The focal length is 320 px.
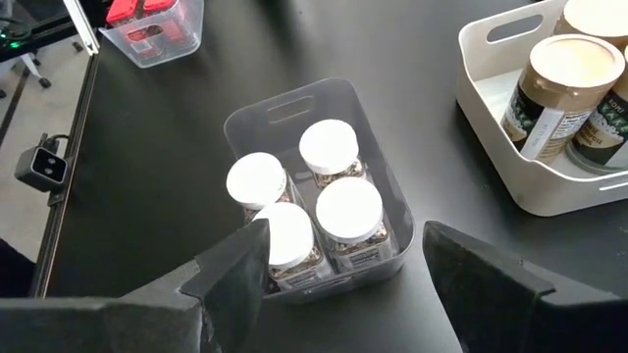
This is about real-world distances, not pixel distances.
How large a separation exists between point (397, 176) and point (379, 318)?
144 mm

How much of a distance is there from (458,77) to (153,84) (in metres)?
0.48

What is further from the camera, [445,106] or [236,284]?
[445,106]

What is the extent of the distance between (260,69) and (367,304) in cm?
37.5

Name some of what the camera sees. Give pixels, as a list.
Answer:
- clear bin (257, 113)

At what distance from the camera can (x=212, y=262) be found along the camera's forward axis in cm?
7.3

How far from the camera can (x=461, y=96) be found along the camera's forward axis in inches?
14.02

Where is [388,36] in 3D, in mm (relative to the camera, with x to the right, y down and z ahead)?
(101, -206, 465)

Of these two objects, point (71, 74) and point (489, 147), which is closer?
point (489, 147)

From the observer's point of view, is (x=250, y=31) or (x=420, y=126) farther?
(x=250, y=31)

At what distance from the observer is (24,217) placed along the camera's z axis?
180.2cm

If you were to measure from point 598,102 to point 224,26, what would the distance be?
0.56 m

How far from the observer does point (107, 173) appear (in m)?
0.45

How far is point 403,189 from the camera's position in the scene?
0.33 metres

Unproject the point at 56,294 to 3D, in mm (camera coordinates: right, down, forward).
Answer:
(-301, 135, 359)

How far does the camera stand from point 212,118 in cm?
45.8

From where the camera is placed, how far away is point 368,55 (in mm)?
453

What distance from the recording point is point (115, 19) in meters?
0.53
